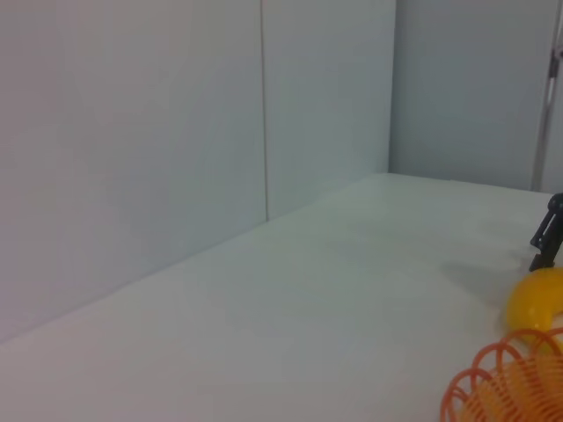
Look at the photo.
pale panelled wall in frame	yes
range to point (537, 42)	78.8 cm
